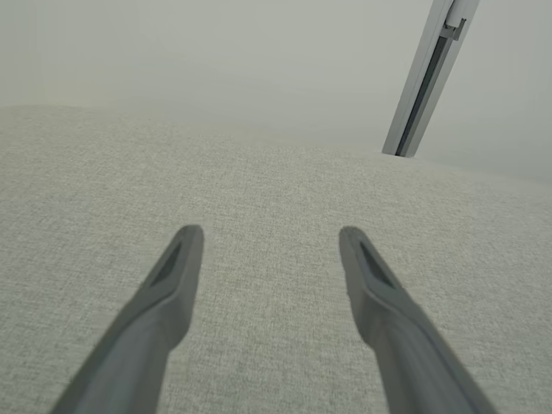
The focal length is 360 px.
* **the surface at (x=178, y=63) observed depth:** 68.7 centimeters
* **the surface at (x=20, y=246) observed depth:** 22.5 centimeters
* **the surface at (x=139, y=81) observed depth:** 71.2 centimeters
